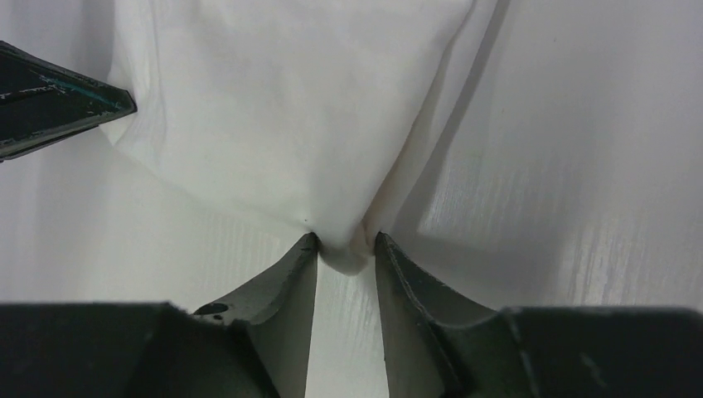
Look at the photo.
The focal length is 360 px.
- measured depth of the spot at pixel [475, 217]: 134 mm
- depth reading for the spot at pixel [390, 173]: 145 mm
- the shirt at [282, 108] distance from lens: 157 mm
